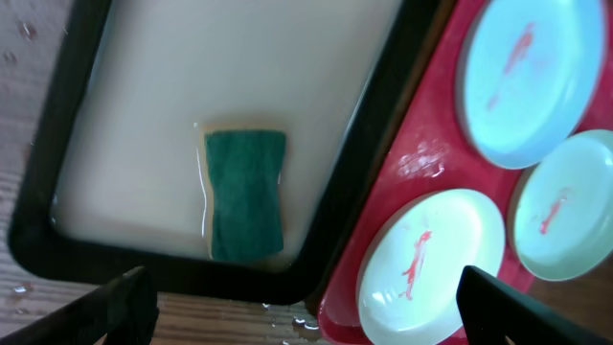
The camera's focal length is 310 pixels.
**Sideways direction to move the gripper toward the sponge?
1: right 2: left**
2

**If a person carried the white plate at x=432, y=268 to the sponge, would they be moving it farther from the camera or closer to the camera?
1: farther 2: closer**
2

**In the wrist camera image, does the white plate at x=432, y=268 need to be moved right or left to be at the sponge?
1: right 2: left**
2

**is the white plate at x=432, y=268 down or up from the sponge in the frame
1: up 2: down**
2

